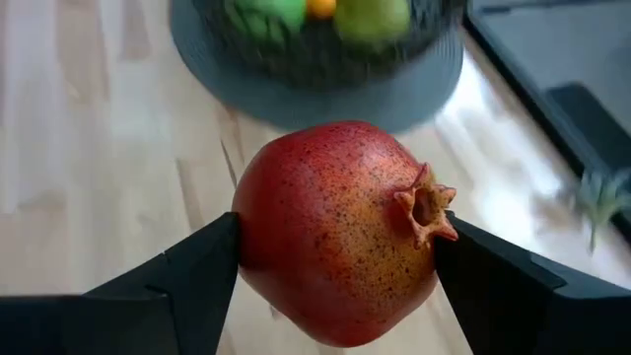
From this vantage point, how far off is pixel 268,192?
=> Maybe 0.096 meters.
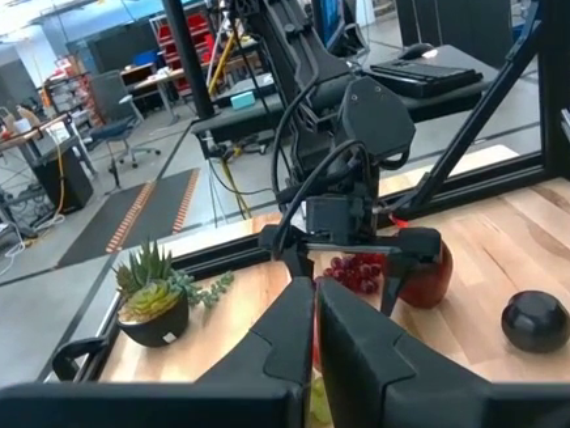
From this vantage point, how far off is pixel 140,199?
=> Maybe 3.736 meters.
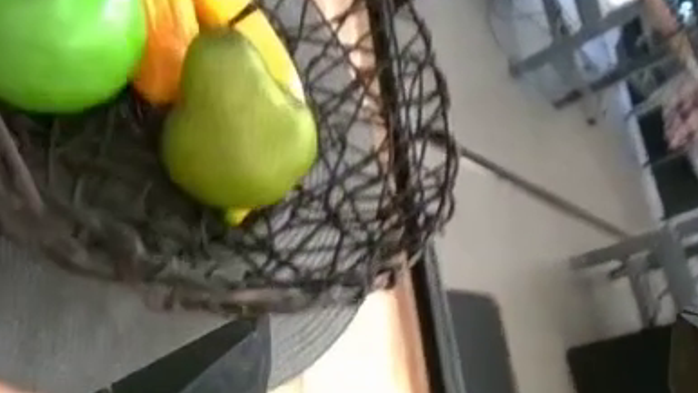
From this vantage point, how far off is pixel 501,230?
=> Maybe 2.361 meters.
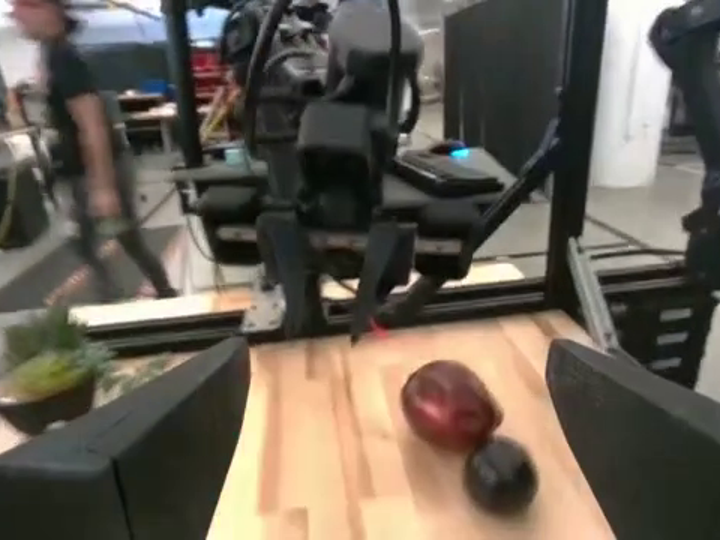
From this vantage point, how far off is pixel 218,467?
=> Maybe 0.088 meters.
